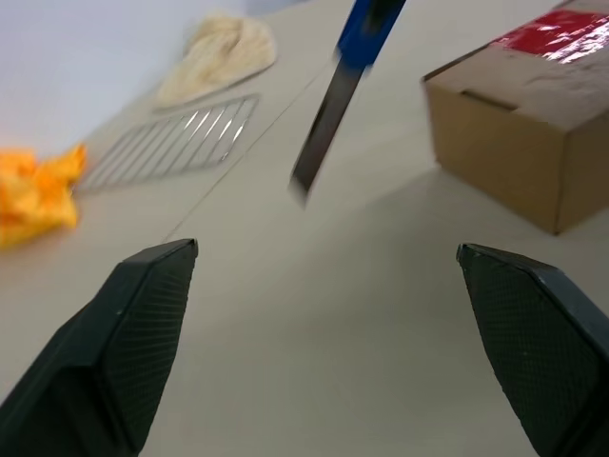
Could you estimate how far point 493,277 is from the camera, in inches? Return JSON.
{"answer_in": 3.3}
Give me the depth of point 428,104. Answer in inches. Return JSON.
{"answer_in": 8.8}
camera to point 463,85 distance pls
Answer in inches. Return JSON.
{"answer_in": 7.8}
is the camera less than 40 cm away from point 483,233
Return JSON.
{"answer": true}
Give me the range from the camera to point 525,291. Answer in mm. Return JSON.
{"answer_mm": 73}
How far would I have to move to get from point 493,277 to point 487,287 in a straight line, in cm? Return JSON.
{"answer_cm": 0.4}
